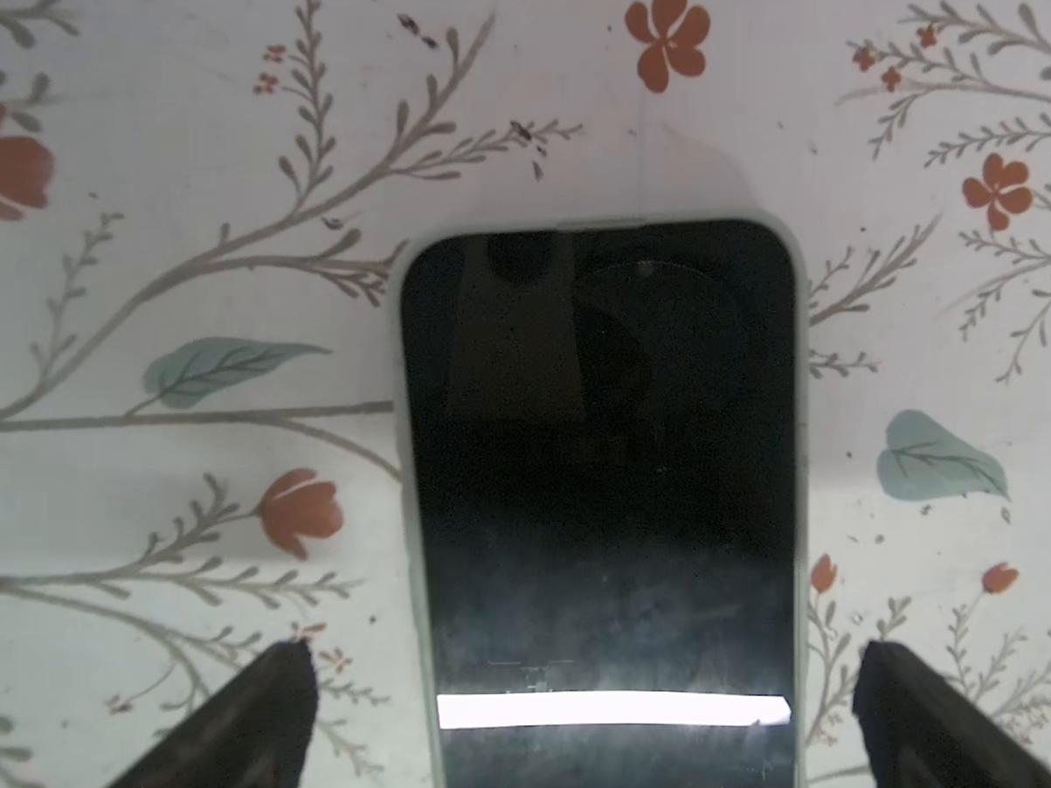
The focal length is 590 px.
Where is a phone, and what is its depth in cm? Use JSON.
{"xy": [604, 495], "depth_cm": 11.6}
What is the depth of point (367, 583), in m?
0.116
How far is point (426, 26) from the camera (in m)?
0.106
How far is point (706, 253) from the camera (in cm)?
10.6
